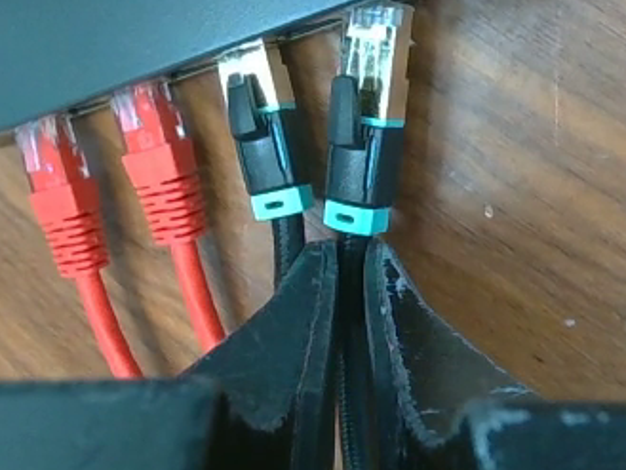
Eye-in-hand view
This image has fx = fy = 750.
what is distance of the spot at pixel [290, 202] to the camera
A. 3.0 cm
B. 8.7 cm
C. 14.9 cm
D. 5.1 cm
C.
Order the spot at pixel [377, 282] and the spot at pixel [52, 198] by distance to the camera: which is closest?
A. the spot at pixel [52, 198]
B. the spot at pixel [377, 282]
B.
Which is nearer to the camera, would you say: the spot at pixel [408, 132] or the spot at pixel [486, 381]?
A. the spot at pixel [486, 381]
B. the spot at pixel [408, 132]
A.
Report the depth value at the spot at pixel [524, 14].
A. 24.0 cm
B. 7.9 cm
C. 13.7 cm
C.
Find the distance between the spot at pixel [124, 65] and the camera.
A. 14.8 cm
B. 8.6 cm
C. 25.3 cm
A.
